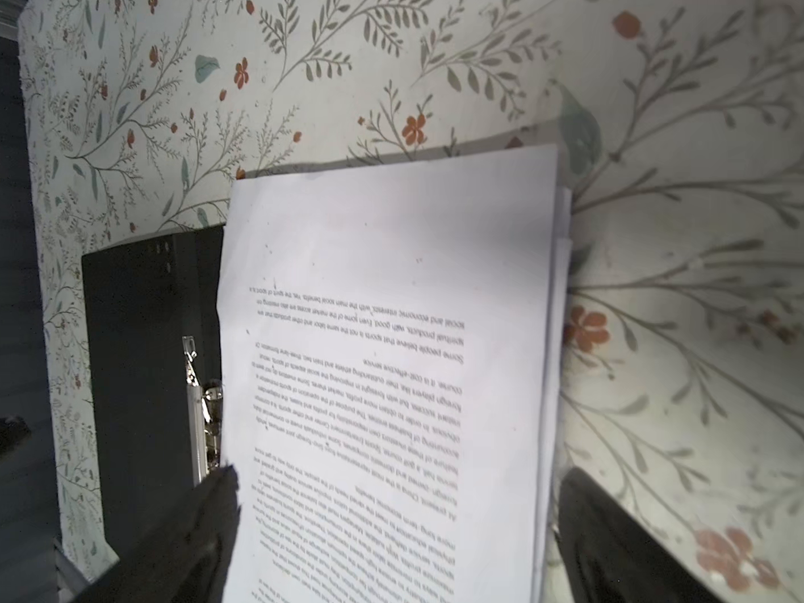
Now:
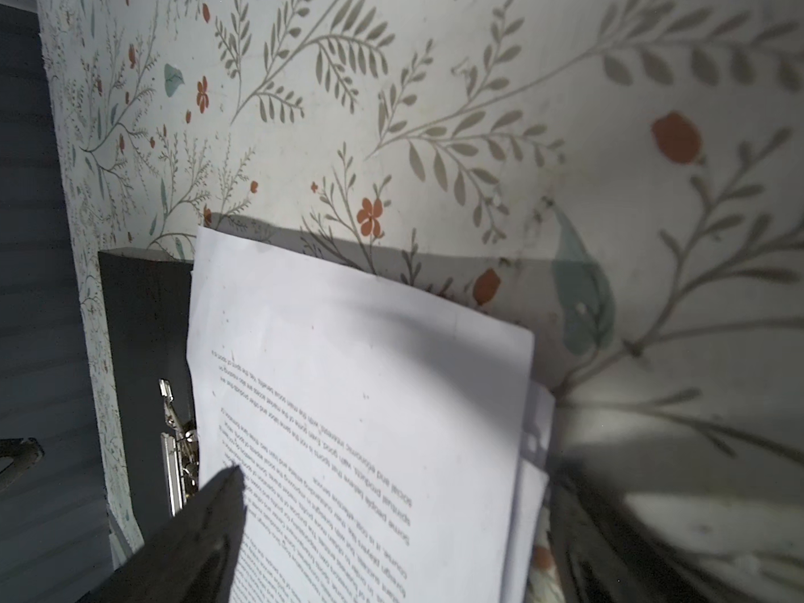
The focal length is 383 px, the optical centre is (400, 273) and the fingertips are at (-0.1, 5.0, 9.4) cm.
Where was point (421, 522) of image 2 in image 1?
[475, 334]
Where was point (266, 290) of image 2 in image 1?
[316, 210]
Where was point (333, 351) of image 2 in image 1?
[385, 236]
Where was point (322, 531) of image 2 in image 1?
[372, 407]
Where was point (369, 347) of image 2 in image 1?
[422, 218]
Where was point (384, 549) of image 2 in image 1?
[438, 382]
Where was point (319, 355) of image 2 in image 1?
[372, 246]
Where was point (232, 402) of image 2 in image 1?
[270, 331]
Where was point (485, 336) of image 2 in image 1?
[521, 163]
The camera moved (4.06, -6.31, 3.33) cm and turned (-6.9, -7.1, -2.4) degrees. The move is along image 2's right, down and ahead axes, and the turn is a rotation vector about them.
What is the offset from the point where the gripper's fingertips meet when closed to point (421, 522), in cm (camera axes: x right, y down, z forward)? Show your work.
Match in image 1: (475, 334)
Lens distortion: small
Without the rotation = (475, 334) rotated by (6.9, 7.1, 2.4) degrees = (523, 293)
Shift in y = 293 − 522 = -229 px
Pixels from centre = 293 − 273 = 20 px
Depth = (focal length × move down − pixels from centre × move ahead) / shift = (383 × (-6.31) − 20 × 3.33) / (-229) = (-2416.73 − 66.6) / (-229) = -2483.33 / (-229) = 10.8 cm
Right of the camera ≈ 0.6 cm
Down from the camera ≈ 6.5 cm
Offset = (right, down, depth) − fingertips = (0.6, 6.5, 10.8) − (-0.1, 5.0, 9.4) = (0.7, 1.5, 1.4) cm
Would closing now pinch that exact spot? no
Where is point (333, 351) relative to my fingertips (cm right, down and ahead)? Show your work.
Match in image 1: (385, 236)
Lens distortion: small
Without the rotation = (385, 236) rotated by (6.9, 7.1, 2.4) degrees = (435, 189)
Shift in y = 189 − 351 = -162 px
Pixels from centre = 189 − 273 = -84 px
Depth = (focal length × move down − pixels from centre × move ahead) / shift = (383 × (-6.31) − (-84) × 3.33) / (-162) = (-2416.73 − (-279.72)) / (-162) = -2137.01 / (-162) = 13.2 cm
Right of the camera ≈ -2.3 cm
Down from the camera ≈ 2.5 cm
Offset = (right, down, depth) − fingertips = (-2.3, 2.5, 13.2) − (-0.1, 5.0, 9.4) = (-2.2, -2.5, 3.8) cm
Would closing now pinch that exact spot? no
